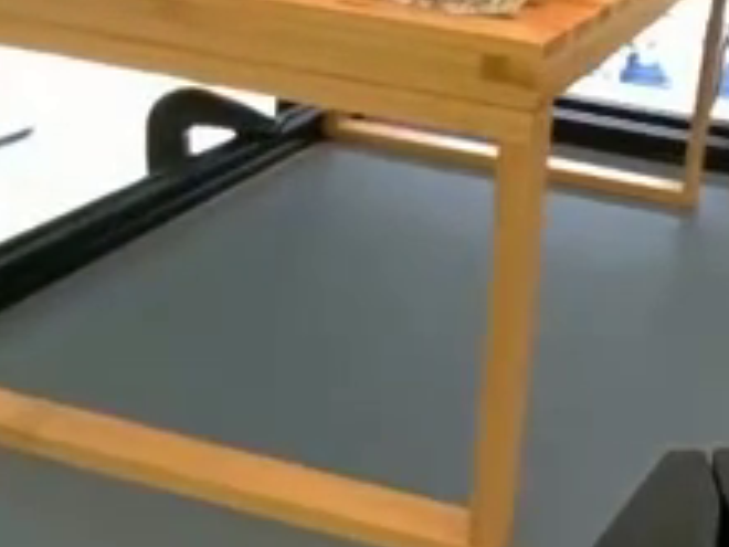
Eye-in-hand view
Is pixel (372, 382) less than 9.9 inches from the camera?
no

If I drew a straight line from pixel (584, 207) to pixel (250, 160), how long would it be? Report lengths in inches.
About 7.8 inches.

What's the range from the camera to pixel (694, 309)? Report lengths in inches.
Roughly 20.0 inches from the viewpoint.

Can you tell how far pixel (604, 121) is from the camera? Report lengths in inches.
Somewhere near 29.4 inches.

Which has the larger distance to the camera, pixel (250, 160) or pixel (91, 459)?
I'd go with pixel (250, 160).

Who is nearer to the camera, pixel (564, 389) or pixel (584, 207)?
Pixel (564, 389), it seems.

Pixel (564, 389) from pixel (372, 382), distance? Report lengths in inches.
Looks like 3.1 inches.

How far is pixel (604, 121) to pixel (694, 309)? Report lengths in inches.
My estimate is 10.7 inches.

